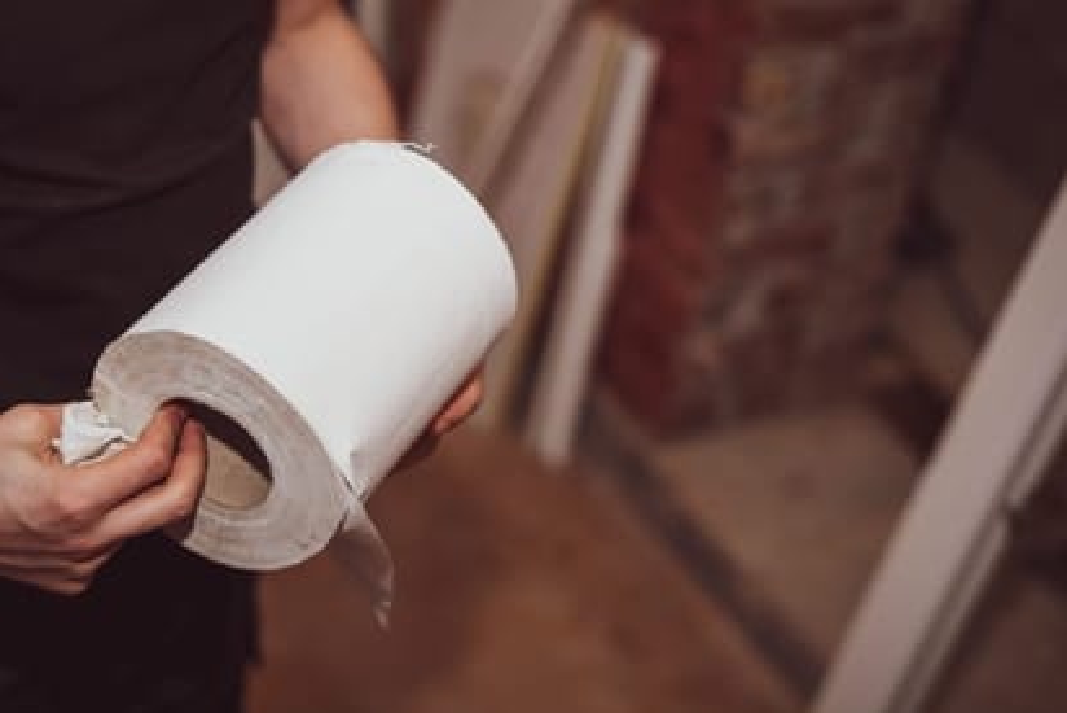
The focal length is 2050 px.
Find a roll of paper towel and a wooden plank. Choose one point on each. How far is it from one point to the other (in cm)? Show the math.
Roll of paper towel: at (314, 356), depth ≈ 86.9 cm
Wooden plank: at (591, 257), depth ≈ 182.1 cm
Gap in the image plane ≈ 25.1 cm
Depth gap = 182.1 - 86.9 = 95.2 cm
Straight-line distance = sqrt(gap in the image plane^2 + depth gap^2) = sqrt(25.1^2 + 95.2^2) = 98.5 cm
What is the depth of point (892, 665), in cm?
125.1
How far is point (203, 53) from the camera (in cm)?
98.2
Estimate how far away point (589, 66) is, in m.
1.73
